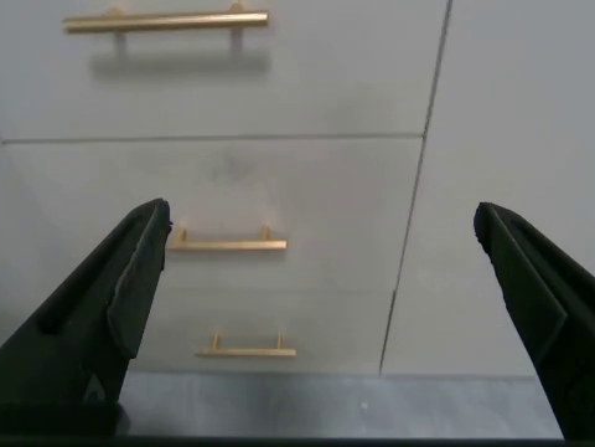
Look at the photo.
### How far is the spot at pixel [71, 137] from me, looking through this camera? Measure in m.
Close to 0.364 meters.

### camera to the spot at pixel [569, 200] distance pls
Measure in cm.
41.4 centimeters.

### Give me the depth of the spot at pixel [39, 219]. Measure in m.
Approximately 0.440 meters.

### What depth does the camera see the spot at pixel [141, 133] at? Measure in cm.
Roughly 35.9 centimeters from the viewpoint.

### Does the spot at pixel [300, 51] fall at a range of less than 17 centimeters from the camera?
no

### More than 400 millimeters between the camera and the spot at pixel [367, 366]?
yes

